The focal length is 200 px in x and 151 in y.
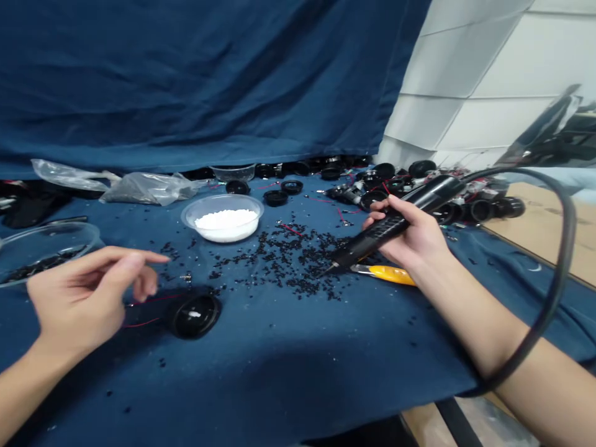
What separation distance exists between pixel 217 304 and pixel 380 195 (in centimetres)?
40.3

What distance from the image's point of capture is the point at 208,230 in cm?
33.6

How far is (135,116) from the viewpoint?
416mm

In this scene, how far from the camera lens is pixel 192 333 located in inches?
8.70

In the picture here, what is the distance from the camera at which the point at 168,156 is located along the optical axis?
0.49 m

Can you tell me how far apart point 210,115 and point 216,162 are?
13.7cm

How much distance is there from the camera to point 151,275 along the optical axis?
0.580 feet

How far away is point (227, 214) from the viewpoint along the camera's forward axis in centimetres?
39.1

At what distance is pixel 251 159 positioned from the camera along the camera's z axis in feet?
1.78

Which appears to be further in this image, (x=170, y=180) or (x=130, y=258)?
(x=170, y=180)

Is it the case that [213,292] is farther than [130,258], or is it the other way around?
[213,292]

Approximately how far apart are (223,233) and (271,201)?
0.17m

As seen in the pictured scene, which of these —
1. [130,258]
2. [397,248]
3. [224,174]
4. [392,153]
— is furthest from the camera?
[392,153]

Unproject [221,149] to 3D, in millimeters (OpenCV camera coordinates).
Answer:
(-204, -259, 516)

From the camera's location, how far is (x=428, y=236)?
0.23m

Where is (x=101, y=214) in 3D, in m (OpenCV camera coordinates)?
(-0.423, -0.025, 0.404)

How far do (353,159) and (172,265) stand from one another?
2.068 ft

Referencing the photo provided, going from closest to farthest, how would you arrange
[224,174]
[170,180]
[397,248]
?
1. [397,248]
2. [170,180]
3. [224,174]

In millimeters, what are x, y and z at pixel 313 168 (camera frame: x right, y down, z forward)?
(48, -235, 639)

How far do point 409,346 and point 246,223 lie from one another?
0.31 metres

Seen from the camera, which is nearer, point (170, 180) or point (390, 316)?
point (390, 316)

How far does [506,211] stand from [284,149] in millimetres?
526

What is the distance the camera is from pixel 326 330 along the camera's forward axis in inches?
9.39
